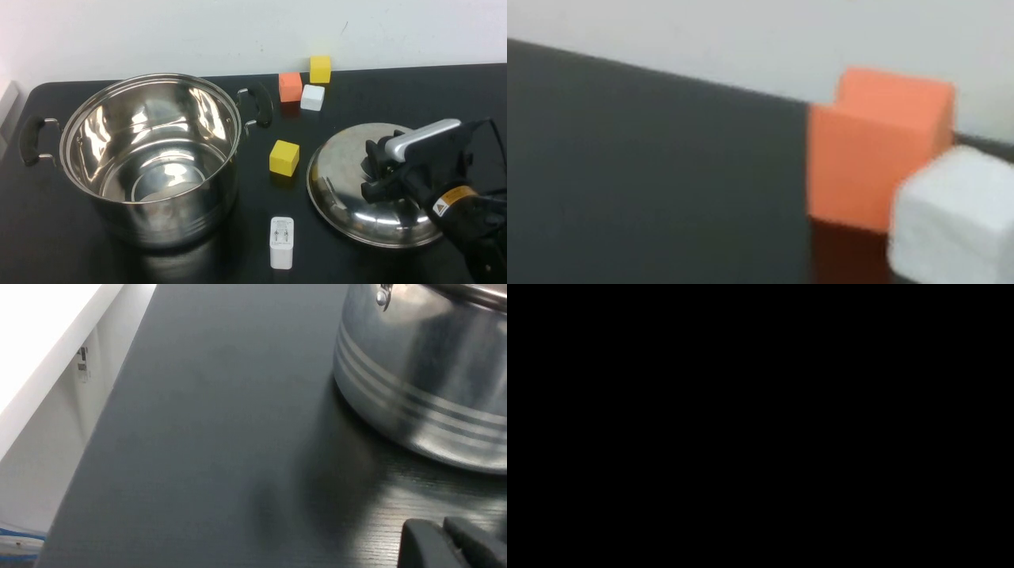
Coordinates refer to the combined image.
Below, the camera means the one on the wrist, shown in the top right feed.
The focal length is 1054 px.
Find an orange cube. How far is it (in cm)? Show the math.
Pixel: (877, 147)
Edges: (863, 231), (890, 73)
Apparent size = sqrt((890 - 863)^2 + (231 - 73)^2) = 160 px
True size ≈ 5.1 cm
Distance = focal length * true size / apparent size = 1054 * 5.1 / 160 = 33.6 cm
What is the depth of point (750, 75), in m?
0.413
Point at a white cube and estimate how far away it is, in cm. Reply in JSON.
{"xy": [974, 227], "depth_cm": 28.1}
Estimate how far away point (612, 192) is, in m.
0.336
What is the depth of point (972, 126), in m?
0.389
